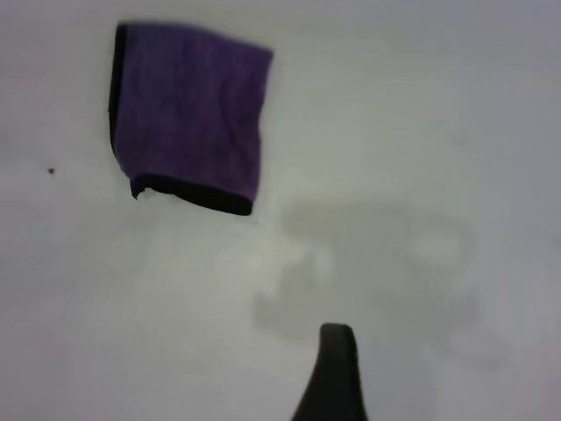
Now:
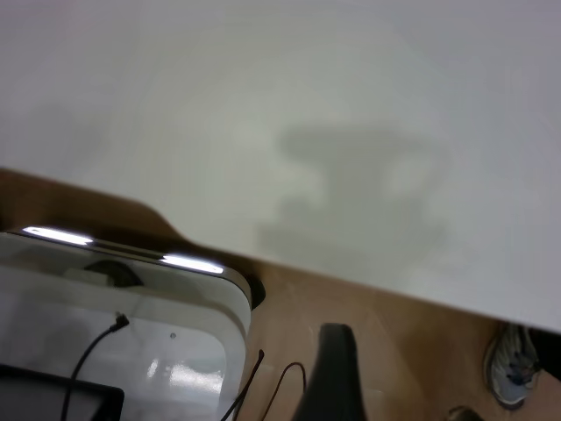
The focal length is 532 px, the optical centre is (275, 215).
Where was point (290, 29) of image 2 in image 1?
[245, 304]
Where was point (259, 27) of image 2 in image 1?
[210, 305]
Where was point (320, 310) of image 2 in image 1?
out of view
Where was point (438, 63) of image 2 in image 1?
[418, 331]
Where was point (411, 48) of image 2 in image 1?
[385, 317]
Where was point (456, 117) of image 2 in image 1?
[447, 393]
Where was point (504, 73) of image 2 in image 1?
[496, 338]
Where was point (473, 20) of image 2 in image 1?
[452, 281]
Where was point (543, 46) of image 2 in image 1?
[537, 304]
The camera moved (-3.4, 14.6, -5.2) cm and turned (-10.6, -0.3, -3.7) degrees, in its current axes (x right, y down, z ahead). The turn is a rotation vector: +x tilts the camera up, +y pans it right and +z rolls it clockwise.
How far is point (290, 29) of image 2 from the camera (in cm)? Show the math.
Match in image 1: (245, 304)
Lens distortion: small
Without the rotation = (245, 304) rotated by (10.6, 0.3, 3.7) degrees = (246, 203)
Parallax in y = 203 - 29 = 174 px
Pixels from centre = 203 - 215 = -12 px
Depth = (focal length * move down - pixels from centre * move ahead) / parallax = (532 * 14.6 - (-12) * (-5.2)) / 174 = (7767.2 - 62.4) / 174 = 7704.8 / 174 = 44.3 cm
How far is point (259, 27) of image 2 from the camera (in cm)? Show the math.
Match in image 1: (210, 305)
Lens distortion: small
Without the rotation = (210, 305) rotated by (10.6, 0.3, 3.7) degrees = (211, 202)
Parallax in y = 202 - 27 = 175 px
Pixels from centre = 202 - 215 = -13 px
Depth = (focal length * move down - pixels from centre * move ahead) / parallax = (532 * 14.6 - (-13) * (-5.2)) / 175 = (7767.2 - 67.6) / 175 = 7699.6 / 175 = 44.0 cm
